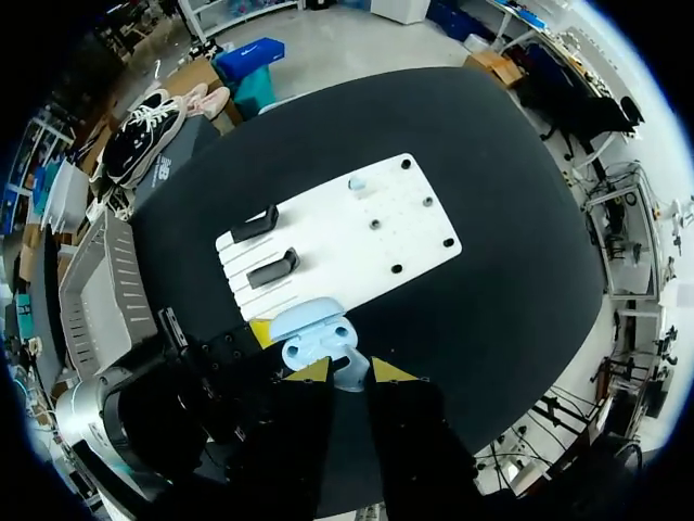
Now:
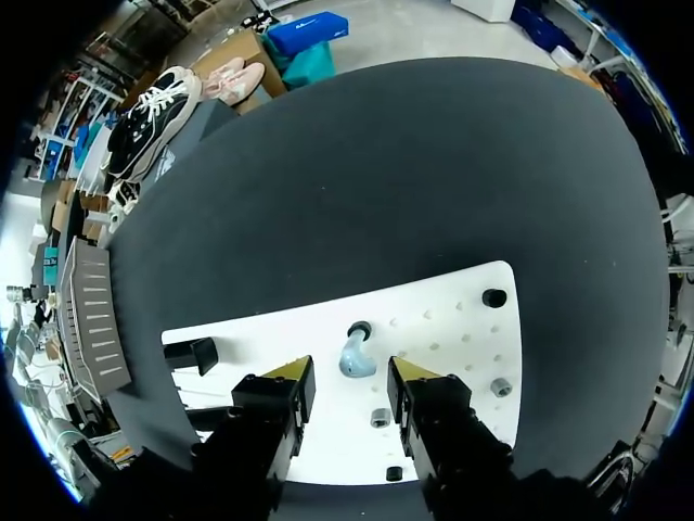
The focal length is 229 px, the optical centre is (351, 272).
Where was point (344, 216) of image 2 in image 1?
[334, 149]
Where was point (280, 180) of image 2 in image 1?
[298, 140]
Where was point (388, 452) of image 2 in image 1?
[387, 253]
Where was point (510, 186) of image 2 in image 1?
[404, 128]
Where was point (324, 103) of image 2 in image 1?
[312, 106]
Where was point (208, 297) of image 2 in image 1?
[261, 201]
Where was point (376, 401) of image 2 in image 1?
[369, 218]
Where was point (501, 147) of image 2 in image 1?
[398, 114]
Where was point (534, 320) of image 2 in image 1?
[433, 177]
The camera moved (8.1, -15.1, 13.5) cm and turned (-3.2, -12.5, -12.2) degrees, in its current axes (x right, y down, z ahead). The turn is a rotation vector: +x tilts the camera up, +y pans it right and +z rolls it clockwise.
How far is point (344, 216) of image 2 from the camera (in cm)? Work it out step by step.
Match in image 1: (334, 149)
Lens distortion: too large to triangulate
Estimated depth ≈ 14.1 cm
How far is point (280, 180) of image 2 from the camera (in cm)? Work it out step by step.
Match in image 1: (298, 140)
Lens distortion: too large to triangulate
Estimated depth ≈ 15.0 cm
